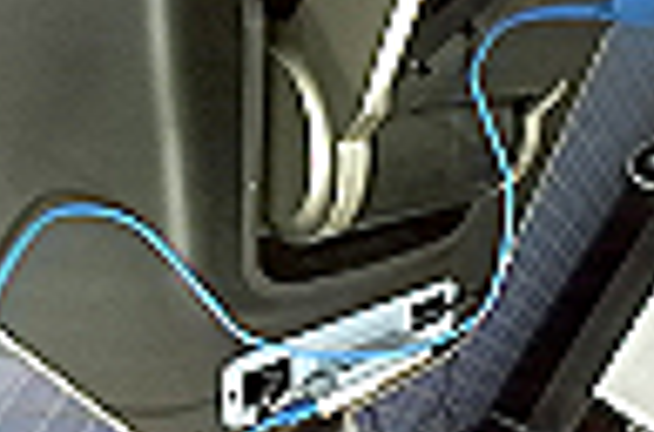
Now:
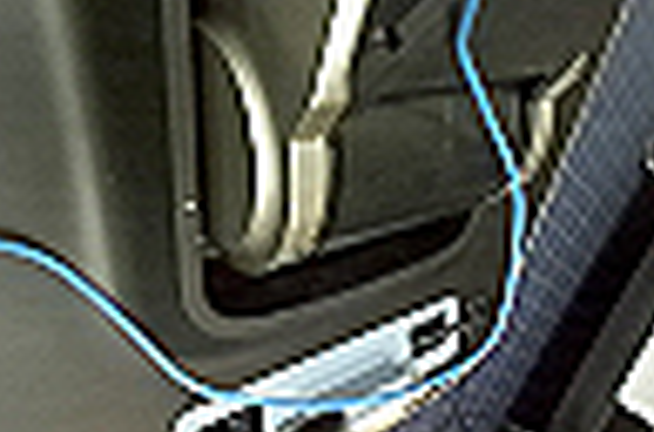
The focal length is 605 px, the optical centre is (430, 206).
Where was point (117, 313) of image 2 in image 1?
[187, 272]
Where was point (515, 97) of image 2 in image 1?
[509, 110]
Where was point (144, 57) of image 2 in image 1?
[227, 70]
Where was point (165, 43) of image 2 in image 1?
[245, 61]
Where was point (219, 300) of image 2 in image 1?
[269, 265]
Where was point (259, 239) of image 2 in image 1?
[310, 216]
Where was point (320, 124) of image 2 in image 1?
[363, 131]
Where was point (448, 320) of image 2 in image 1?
[446, 299]
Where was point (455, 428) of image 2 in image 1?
[441, 417]
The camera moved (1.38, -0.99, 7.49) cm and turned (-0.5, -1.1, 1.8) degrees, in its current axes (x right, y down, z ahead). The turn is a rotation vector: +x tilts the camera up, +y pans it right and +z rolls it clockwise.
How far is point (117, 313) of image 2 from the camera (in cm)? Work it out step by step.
In image 1: (187, 272)
Lens distortion: small
With the camera's turn undone = (187, 272) rotated by (0.5, 1.1, -1.8) degrees = (203, 274)
Disparity in x = 203 - 117 = 86 px
Pixels from centre = 203 - 430 = -227 px
Depth = (focal length × move right - pixels from centre × move ahead) / disparity = (605 × 1.38 - (-227) × 7.49) / 86 = (834.9 - (-1700.23)) / 86 = 2535.13 / 86 = 29.5 cm
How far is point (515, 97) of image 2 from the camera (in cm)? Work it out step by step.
In image 1: (509, 110)
Lens distortion: small
With the camera's turn undone = (509, 110) rotated by (0.5, 1.1, -1.8) degrees = (518, 102)
Disparity in y = 102 - 97 = 5 px, too small to triangulate
Estimated depth ≈ 31.8 cm
